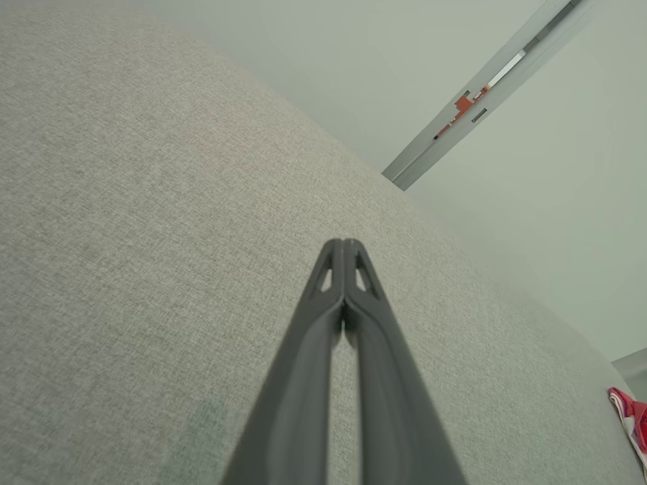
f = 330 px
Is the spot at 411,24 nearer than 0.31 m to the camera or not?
No.
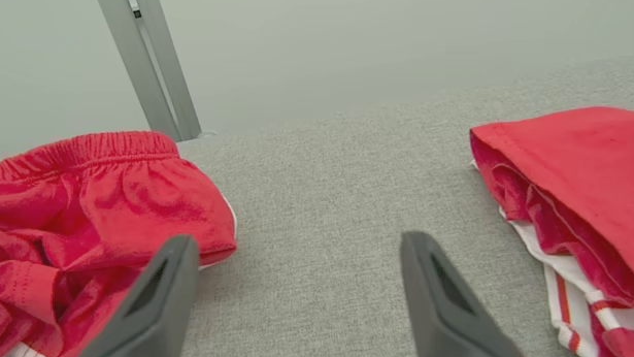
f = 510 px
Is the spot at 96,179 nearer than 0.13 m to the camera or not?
No.
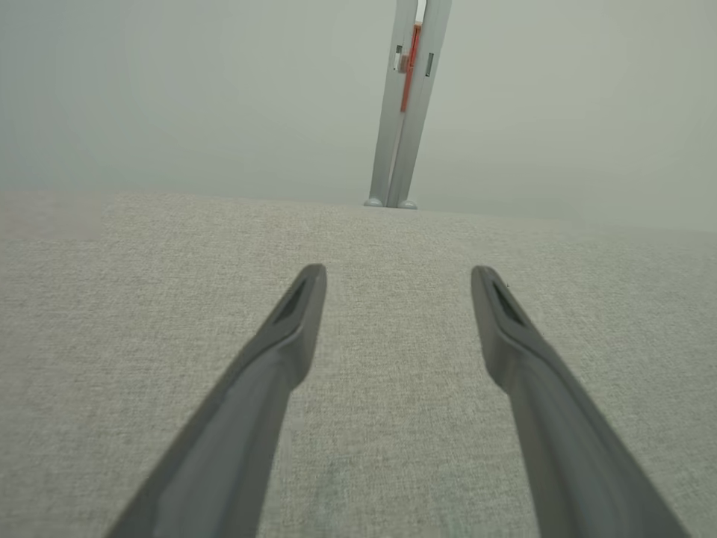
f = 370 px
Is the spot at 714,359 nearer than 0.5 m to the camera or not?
Yes.
